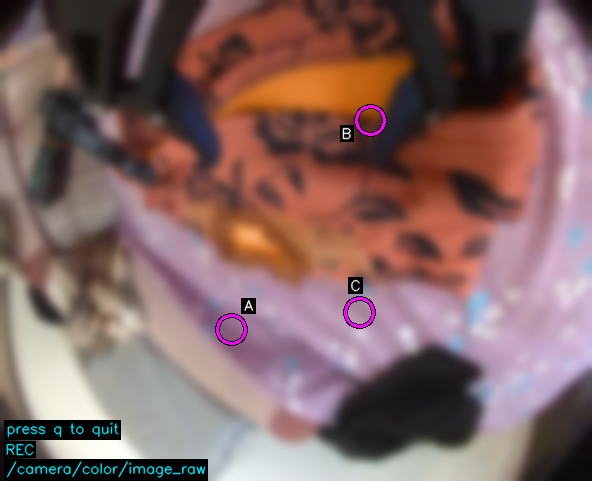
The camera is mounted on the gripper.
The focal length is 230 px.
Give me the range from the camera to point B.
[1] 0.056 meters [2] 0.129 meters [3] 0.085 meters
[2] 0.129 meters

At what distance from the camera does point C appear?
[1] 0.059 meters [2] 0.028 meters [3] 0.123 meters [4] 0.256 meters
[4] 0.256 meters

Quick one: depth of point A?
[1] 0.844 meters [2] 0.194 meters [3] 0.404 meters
[3] 0.404 meters

